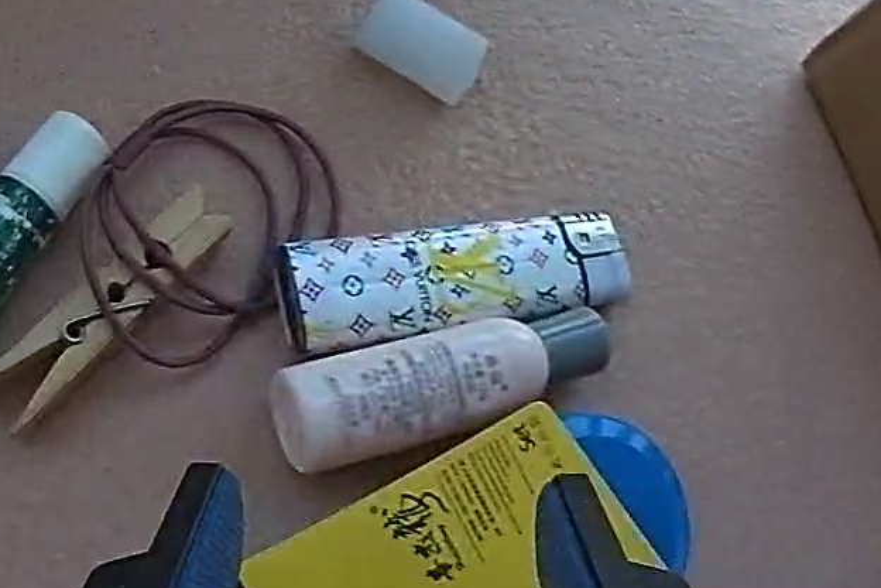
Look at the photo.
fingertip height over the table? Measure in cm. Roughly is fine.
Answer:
I'd estimate 4 centimetres.
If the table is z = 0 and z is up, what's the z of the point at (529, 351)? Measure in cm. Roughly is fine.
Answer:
Its height is 2 centimetres.
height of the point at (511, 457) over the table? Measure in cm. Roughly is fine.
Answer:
It's 2 centimetres up.
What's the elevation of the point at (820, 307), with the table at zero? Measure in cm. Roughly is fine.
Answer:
Its height is 0 centimetres.
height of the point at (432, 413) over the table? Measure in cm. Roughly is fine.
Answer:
It's 2 centimetres up.
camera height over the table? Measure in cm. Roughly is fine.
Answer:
It's 17 centimetres up.
